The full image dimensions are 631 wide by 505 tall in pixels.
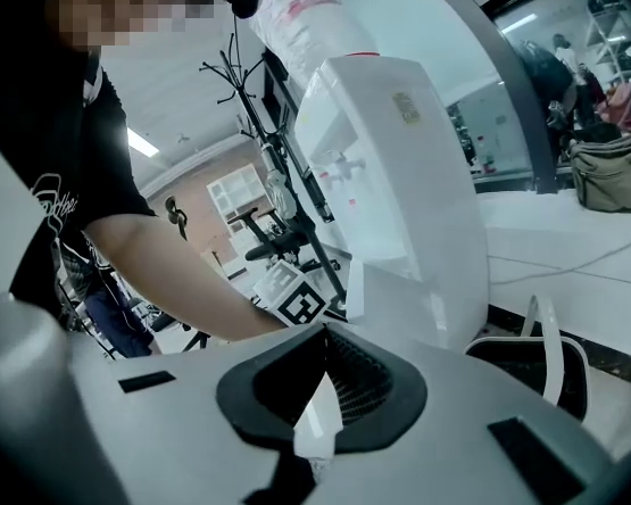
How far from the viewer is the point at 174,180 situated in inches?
119.07

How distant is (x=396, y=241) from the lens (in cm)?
34.8

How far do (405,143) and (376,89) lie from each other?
0.359 ft

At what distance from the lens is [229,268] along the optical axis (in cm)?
342.6

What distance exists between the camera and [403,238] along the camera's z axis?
0.281 meters

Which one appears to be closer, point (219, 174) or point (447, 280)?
point (447, 280)

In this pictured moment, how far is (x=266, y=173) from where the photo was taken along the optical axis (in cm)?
343.1

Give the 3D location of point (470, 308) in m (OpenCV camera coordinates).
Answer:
(0.429, 0.167, 0.372)

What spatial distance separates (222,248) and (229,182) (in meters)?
1.378

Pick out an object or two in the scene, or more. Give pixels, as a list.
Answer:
- water bottle [306,19]

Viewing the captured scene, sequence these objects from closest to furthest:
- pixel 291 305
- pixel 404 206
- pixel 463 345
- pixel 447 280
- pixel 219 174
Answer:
1. pixel 291 305
2. pixel 404 206
3. pixel 447 280
4. pixel 463 345
5. pixel 219 174

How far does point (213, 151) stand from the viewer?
3008mm

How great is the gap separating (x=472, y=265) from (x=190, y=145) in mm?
4381

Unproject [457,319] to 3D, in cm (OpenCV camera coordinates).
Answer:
(37.0, 18.3, 36.0)

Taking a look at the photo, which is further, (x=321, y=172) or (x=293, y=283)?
(x=321, y=172)

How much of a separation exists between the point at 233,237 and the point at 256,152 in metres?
1.878

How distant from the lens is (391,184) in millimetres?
245

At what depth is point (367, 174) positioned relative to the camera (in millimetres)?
316
